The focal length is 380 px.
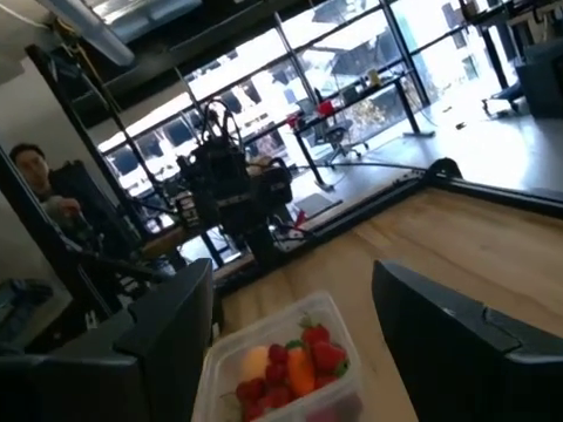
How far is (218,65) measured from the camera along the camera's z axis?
4.679 metres

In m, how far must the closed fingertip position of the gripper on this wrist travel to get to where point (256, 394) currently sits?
0.369

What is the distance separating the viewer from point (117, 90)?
4596 mm

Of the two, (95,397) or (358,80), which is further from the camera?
(358,80)

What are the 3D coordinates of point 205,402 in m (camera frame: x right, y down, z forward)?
(-0.081, 0.205, 0.406)

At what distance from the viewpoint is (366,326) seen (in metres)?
0.486

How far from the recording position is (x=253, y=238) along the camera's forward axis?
0.778m

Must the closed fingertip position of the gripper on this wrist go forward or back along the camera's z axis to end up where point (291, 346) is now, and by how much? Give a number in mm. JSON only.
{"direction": "forward", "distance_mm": 346}

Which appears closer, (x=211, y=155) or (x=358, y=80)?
(x=211, y=155)

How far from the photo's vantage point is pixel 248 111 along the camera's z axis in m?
4.802

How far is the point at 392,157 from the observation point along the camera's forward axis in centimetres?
456.0

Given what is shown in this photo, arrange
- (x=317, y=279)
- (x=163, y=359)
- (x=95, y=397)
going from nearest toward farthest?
(x=95, y=397), (x=163, y=359), (x=317, y=279)

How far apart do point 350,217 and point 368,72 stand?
451.1 cm

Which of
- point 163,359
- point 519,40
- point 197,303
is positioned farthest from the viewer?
point 519,40

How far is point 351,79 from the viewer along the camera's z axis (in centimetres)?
486.1

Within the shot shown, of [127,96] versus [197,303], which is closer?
[197,303]

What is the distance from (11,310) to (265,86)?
4329 mm

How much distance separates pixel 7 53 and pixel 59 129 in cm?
83.5

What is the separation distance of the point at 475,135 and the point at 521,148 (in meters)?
0.867

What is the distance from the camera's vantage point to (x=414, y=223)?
68.9cm

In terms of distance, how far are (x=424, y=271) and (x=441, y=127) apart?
4.660 metres

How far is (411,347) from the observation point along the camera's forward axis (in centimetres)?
8.8

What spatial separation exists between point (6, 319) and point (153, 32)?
448.1cm

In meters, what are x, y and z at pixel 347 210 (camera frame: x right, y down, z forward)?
(0.146, -0.002, 0.859)

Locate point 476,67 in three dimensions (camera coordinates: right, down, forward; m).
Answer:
(2.441, -1.800, 4.840)

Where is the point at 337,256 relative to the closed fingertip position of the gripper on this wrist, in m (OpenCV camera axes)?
(0.097, 0.066, 0.612)

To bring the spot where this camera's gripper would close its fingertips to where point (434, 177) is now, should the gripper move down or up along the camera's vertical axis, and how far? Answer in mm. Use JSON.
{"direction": "up", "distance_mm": 87}
